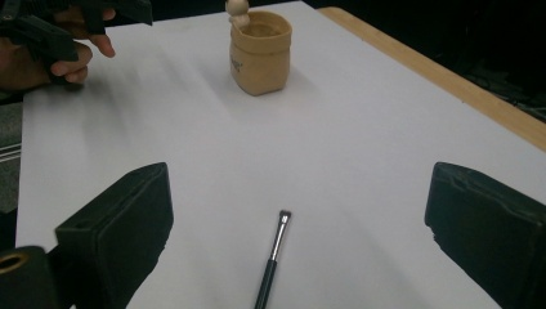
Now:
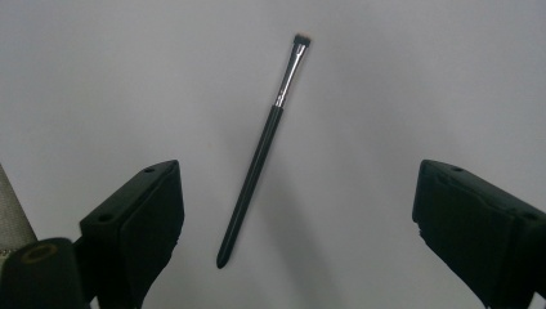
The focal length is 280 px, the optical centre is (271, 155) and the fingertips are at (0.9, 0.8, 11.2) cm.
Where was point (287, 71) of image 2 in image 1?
[277, 234]
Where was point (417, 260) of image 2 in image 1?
out of view
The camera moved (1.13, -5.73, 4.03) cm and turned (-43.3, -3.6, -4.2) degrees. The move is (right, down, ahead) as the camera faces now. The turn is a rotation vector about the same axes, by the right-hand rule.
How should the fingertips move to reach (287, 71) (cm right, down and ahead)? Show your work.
In image 1: (277, 234)
Lens distortion: small
Without the rotation = (277, 234) rotated by (43.3, 3.6, 4.2) degrees = (299, 10)
Parallax in y = 10 - 71 = -61 px
Pixels from centre = 10 - 155 = -145 px
Depth = (focal length · move down - pixels from centre · move ahead) / parallax = (280 · (-5.73) - (-145) · 4.03) / (-61) = (-1604.4 - (-584.35)) / (-61) = -1020.05 / (-61) = 16.7 cm
Right of the camera = (x - centre x) · depth / focal length = (287 - 271) · 16.7 / 280 = 1.0 cm
Down from the camera = (y - centre y) · depth / focal length = (71 - 155) · 16.7 / 280 = -5.0 cm
From the fingertips = (right, down, depth) - fingertips = (1.0, -5.0, 16.7) - (0.9, 0.8, 11.2) = (0.1, -5.8, 5.5) cm
Would the fingertips close on that exact spot? no
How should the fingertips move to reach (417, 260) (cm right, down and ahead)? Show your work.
In image 1: out of view, so can't triangulate
Estimated depth ≈ 17.3 cm
Right of the camera = (x - centre x) · depth / focal length = (417 - 271) · 17.3 / 280 = 9.0 cm
Down from the camera = (y - centre y) · depth / focal length = (260 - 155) · 17.3 / 280 = 6.5 cm
From the fingertips = (right, down, depth) - fingertips = (9.0, 6.5, 17.3) - (0.9, 0.8, 11.2) = (8.1, 5.7, 6.1) cm
Would the fingertips close on that exact spot? no
